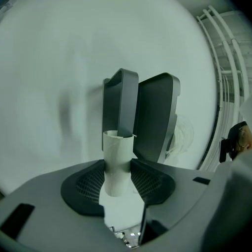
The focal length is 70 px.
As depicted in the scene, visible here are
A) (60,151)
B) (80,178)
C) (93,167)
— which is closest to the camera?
(80,178)

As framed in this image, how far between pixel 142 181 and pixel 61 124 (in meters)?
0.157

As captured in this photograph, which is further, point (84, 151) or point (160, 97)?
point (84, 151)

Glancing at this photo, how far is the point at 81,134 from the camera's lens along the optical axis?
0.131 metres

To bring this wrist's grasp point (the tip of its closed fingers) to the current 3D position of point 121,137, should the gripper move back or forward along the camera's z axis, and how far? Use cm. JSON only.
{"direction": "back", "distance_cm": 2.3}

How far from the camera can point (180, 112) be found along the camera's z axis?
0.873ft

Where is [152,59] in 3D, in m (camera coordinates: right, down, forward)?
(0.076, -0.174, 0.157)

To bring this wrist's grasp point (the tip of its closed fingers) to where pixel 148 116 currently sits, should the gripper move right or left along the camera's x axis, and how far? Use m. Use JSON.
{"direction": "right", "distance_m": 0.051}

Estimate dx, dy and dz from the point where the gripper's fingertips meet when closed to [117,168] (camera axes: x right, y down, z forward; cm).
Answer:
(-0.1, 0.0, -2.8)

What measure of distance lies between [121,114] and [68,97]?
4.10 inches

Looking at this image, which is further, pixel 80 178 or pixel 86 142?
pixel 86 142

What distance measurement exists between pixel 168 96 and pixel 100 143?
0.153 meters

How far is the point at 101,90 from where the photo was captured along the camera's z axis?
5.00 inches

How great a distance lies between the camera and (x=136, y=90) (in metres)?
0.077

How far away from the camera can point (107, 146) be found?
3.17 inches

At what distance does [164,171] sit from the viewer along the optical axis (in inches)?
2.20

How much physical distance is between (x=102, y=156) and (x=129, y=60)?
0.755ft

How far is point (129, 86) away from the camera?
0.073 meters

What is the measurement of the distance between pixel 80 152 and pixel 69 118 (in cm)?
7.8

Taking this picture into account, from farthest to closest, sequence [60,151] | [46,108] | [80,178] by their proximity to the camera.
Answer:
[60,151] → [46,108] → [80,178]

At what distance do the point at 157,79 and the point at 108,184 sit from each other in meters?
0.180

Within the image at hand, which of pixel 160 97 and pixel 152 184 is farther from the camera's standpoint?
pixel 160 97

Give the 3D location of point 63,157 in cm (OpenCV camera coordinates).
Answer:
(-13.5, 7.2, 12.2)

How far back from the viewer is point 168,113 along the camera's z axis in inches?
3.87

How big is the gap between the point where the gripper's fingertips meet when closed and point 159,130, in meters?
0.076

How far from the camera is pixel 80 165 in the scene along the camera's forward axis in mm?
61

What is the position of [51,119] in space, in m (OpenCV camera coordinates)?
(-0.134, -0.012, 0.096)
